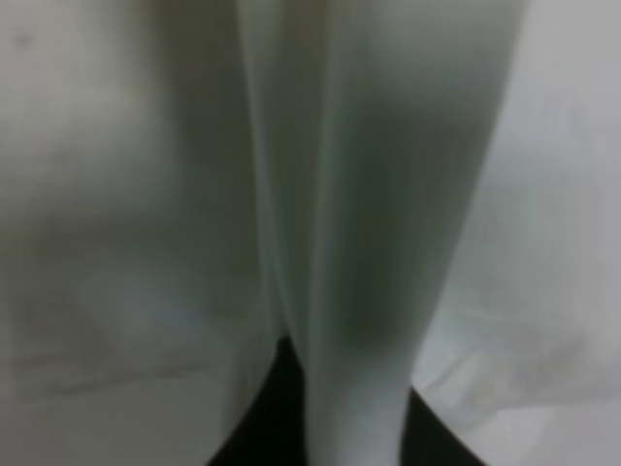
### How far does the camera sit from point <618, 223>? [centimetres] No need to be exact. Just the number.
14

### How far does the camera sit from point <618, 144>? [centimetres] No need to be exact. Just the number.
13

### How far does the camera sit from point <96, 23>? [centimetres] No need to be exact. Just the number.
10

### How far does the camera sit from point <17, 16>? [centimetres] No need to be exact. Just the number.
10

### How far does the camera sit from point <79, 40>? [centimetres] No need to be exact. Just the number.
10

